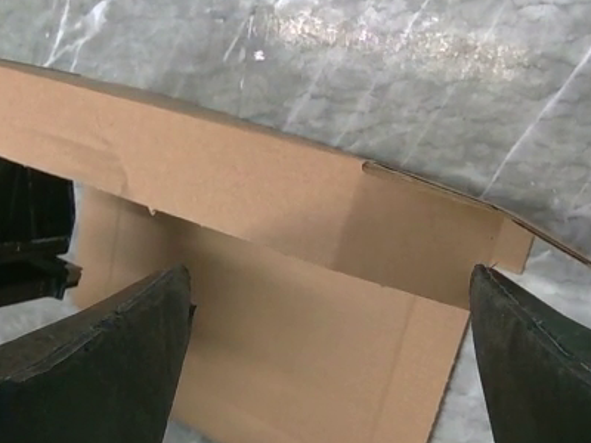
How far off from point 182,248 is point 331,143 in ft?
0.383

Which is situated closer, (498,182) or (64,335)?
(64,335)

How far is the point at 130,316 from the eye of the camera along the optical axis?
0.112 m

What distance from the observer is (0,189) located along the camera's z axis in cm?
27.1

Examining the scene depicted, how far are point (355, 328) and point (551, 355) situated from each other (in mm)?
218

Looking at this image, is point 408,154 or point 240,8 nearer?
point 408,154

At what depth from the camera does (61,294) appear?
0.958 ft

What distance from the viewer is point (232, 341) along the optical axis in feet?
1.124

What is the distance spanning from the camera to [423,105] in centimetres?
27.0

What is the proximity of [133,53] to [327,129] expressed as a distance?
138 mm

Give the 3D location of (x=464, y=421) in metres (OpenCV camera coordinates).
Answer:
(0.083, 0.098, 0.279)

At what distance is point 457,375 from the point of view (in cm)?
27.9

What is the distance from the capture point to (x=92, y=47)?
0.371 m

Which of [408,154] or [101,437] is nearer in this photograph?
[101,437]

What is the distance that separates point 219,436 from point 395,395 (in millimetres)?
121

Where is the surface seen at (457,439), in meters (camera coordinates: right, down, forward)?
(0.080, 0.108, 0.282)

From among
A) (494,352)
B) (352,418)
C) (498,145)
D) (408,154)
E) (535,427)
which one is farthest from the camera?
(352,418)

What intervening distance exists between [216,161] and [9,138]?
0.083 metres

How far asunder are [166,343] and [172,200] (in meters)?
0.061

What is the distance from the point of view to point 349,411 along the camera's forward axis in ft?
1.016

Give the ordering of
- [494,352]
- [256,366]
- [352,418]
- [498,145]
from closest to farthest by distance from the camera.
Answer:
[494,352] → [498,145] → [352,418] → [256,366]

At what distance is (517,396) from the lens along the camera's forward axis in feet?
0.346

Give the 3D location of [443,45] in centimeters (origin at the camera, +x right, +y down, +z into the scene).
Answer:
(6.9, -8.2, 26.2)
